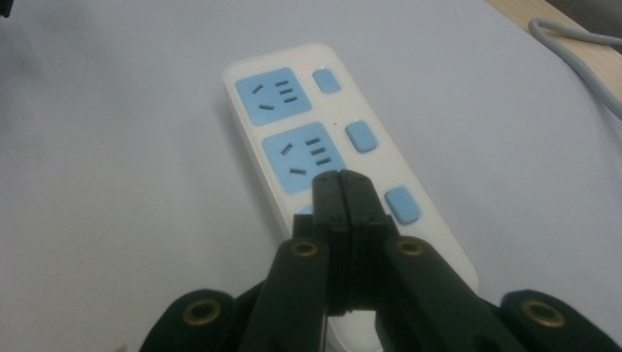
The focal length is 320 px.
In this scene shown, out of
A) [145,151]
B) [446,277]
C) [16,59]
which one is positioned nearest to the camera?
[446,277]

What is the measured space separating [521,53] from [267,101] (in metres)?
0.226

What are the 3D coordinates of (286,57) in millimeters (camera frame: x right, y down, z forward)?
(-14, -71, 192)

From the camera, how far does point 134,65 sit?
215mm

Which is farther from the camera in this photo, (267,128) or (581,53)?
(581,53)

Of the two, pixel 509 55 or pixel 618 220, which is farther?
pixel 509 55

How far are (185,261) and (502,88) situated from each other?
0.821ft

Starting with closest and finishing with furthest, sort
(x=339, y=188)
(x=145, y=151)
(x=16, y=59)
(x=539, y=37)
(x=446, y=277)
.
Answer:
(x=446, y=277), (x=339, y=188), (x=145, y=151), (x=16, y=59), (x=539, y=37)

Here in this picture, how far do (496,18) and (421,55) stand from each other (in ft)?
0.314

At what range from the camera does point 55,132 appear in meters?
0.187

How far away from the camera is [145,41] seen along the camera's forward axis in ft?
0.739

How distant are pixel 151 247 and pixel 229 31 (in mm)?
164

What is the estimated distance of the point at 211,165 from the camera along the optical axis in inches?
7.37

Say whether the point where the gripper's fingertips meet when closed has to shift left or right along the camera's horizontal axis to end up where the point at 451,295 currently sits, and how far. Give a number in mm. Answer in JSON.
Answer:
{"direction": "right", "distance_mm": 16}

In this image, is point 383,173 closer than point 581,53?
Yes

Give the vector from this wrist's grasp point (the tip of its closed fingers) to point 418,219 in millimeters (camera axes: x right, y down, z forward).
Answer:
(43, 14, 39)

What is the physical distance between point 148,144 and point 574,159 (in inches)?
10.92

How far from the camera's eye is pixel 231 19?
0.244 m

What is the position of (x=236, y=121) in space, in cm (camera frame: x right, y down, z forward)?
(-4.1, -3.0, 17.6)

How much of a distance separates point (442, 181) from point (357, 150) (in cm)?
6.9

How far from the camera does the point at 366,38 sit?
0.251 meters

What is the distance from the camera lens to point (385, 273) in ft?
0.237

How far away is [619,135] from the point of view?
22.8cm

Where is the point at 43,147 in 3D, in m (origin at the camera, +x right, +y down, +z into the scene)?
(-0.154, -0.016, 0.182)

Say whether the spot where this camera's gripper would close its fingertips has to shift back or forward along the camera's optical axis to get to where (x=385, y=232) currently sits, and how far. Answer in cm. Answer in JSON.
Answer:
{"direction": "back", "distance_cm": 3.1}

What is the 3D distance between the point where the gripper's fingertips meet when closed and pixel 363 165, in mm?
55

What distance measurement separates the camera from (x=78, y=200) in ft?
0.560
